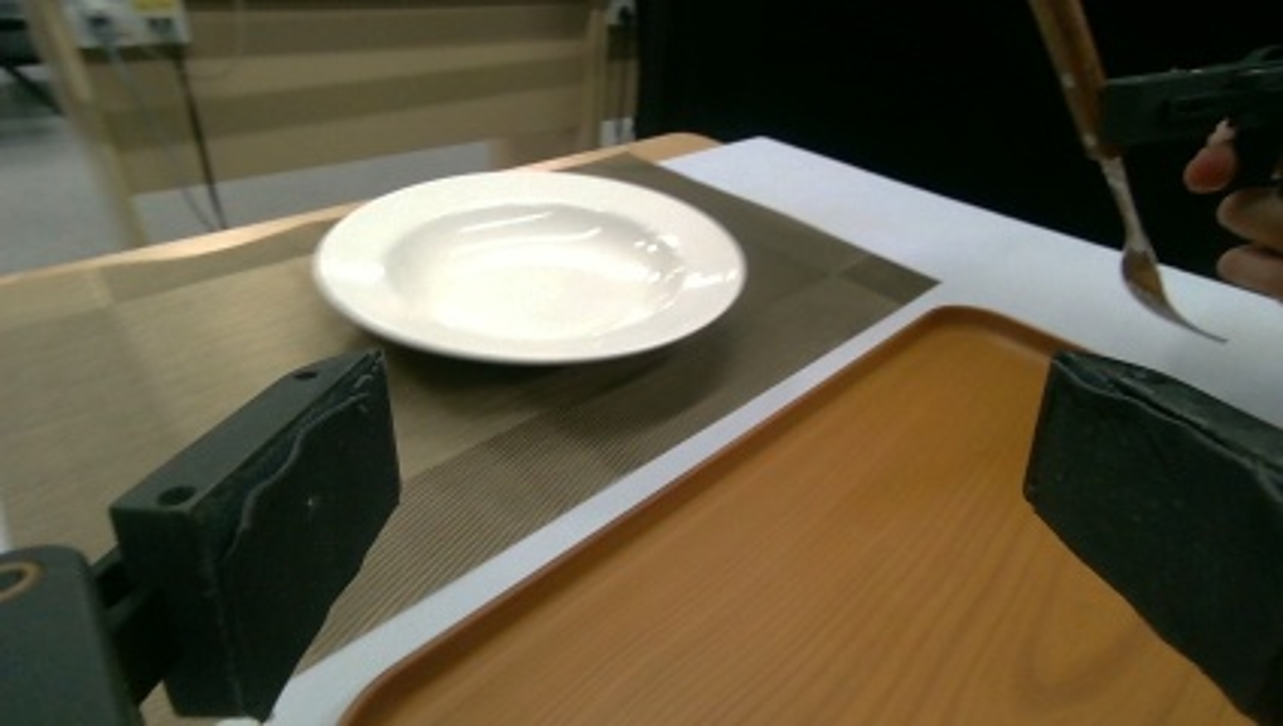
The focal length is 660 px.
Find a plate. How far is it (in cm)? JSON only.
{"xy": [491, 264], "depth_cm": 37.9}
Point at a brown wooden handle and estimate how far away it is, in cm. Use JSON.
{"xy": [1087, 77], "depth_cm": 26.0}
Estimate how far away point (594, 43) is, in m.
1.88
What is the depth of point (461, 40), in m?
1.59
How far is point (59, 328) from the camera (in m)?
0.31
